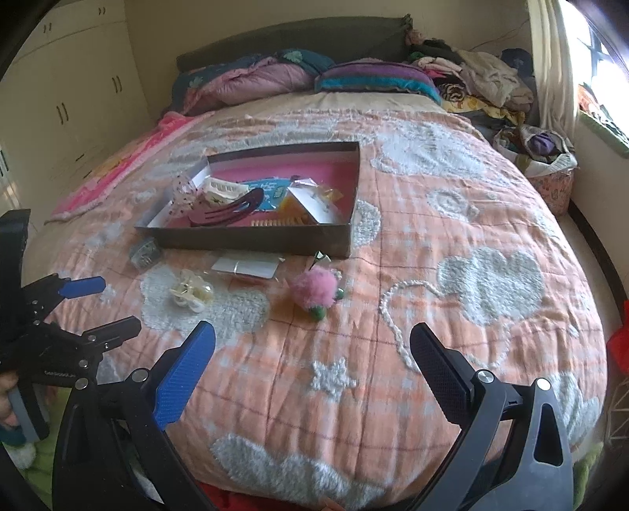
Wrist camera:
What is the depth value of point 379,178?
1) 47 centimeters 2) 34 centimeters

2

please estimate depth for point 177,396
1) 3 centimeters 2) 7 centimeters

2

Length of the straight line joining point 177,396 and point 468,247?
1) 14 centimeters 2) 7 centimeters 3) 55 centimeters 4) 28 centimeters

4

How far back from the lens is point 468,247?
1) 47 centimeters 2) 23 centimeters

2

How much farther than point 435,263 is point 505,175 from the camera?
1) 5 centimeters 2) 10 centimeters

2

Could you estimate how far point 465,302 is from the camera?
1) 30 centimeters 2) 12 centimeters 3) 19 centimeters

3

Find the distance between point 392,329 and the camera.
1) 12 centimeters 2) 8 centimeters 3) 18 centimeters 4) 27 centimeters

3

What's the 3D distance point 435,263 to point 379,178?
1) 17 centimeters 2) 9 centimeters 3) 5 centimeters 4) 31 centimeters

1

